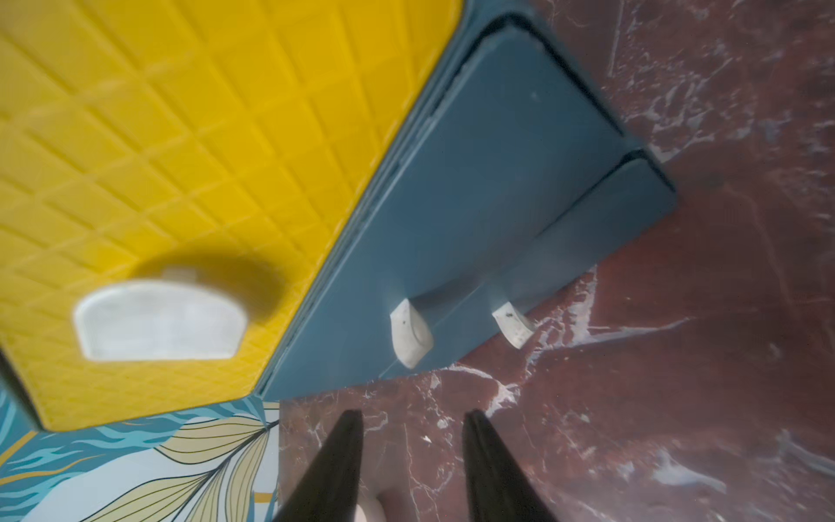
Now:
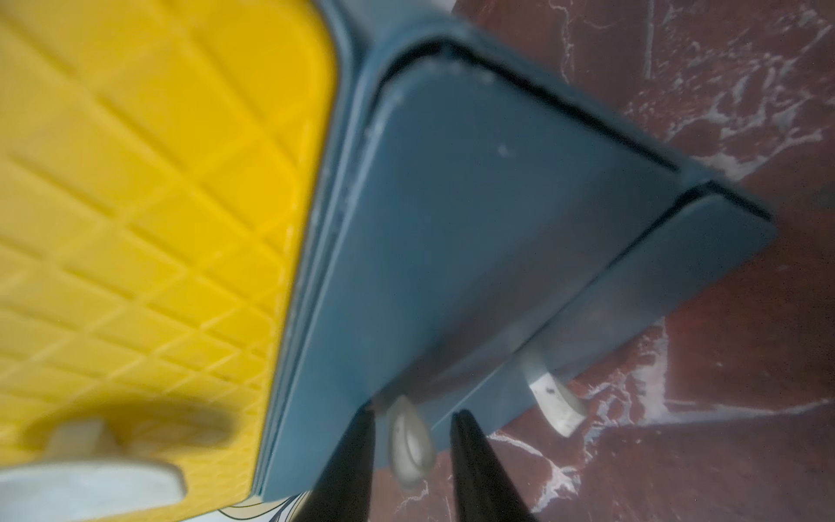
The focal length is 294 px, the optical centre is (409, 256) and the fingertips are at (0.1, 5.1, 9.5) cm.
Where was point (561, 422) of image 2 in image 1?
[515, 337]
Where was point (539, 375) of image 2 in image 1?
[501, 304]
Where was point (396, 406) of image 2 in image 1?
[403, 306]
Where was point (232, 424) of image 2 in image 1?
[279, 298]
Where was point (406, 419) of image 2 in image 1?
[411, 315]
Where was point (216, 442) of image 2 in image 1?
[261, 315]
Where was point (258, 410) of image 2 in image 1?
[303, 287]
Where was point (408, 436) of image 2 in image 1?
[414, 326]
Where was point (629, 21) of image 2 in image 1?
[602, 25]
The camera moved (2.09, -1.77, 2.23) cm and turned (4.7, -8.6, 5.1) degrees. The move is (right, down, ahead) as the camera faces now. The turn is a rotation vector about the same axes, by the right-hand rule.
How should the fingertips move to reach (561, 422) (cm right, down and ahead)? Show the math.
Match in image 1: (515, 337)
Lens distortion: small
Without the rotation = (515, 337) rotated by (-4.7, 8.6, -5.1) degrees = (581, 358)
Parallax in y = 358 - 422 = -64 px
Pixels from centre = 358 - 256 = 102 px
Depth = (focal length * move down - pixels from centre * move ahead) / parallax = (294 * (-1.77) - 102 * 2.23) / (-64) = (-520.38 - 227.46) / (-64) = -747.84 / (-64) = 11.7 cm
Right of the camera ≈ 6.0 cm
Down from the camera ≈ 6.2 cm
Offset = (right, down, depth) - fingertips = (6.0, 6.2, 11.7) - (0.1, 5.1, 9.5) = (5.9, 1.1, 2.2) cm
Is that point where the fingertips would close? no
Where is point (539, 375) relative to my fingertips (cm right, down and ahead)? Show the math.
Match in image 1: (501, 304)
Lens distortion: small
Without the rotation = (501, 304) rotated by (-4.7, 8.6, -5.1) degrees = (560, 322)
Parallax in y = 322 - 375 = -53 px
Pixels from centre = 322 - 256 = 66 px
Depth = (focal length * move down - pixels from centre * move ahead) / parallax = (294 * (-1.77) - 66 * 2.23) / (-53) = (-520.38 - 147.18) / (-53) = -667.56 / (-53) = 12.6 cm
Right of the camera ≈ 5.6 cm
Down from the camera ≈ 4.8 cm
Offset = (right, down, depth) - fingertips = (5.6, 4.8, 12.6) - (0.1, 5.1, 9.5) = (5.5, -0.3, 3.1) cm
Is that point where the fingertips would close? no
